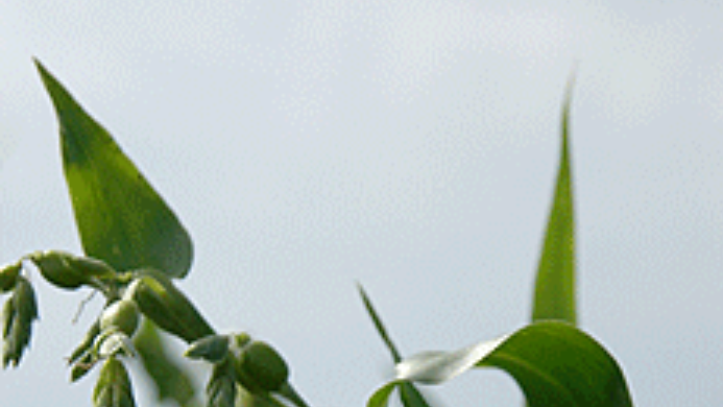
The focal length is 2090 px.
The narrow leaf blade at (114, 195), length end to end, in cm?
=> 4.5
Width of the narrow leaf blade at (114, 195) please. Answer in cm.
=> 1.4
Tell me the distance from the camera to the narrow leaf blade at (114, 195). Answer in cm.
=> 37.6
